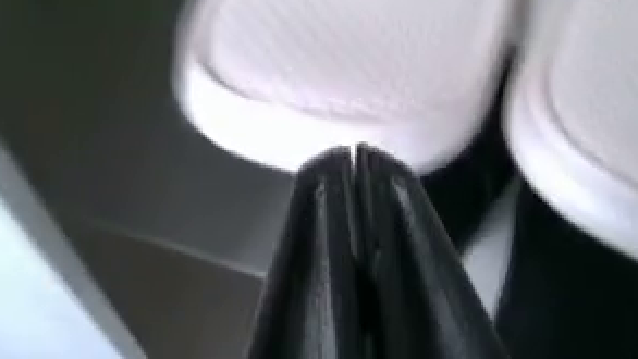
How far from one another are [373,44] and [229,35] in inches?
1.39

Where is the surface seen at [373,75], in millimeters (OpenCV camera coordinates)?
(12, -24, 170)

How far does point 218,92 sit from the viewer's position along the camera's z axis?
0.561ft

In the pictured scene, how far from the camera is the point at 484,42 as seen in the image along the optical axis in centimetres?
17.4

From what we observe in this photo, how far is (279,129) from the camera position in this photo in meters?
0.167

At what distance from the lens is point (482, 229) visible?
43.0cm

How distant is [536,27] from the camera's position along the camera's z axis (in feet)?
0.580

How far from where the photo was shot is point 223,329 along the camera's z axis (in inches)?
24.64

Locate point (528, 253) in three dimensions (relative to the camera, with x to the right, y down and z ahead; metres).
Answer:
(0.116, 0.042, 0.403)

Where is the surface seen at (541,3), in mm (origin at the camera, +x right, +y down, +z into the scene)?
(55, -44, 182)

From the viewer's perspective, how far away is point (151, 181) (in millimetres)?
451

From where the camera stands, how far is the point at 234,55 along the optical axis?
17.4 cm

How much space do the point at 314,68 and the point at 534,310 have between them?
0.264 metres

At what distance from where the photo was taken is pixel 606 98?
161mm
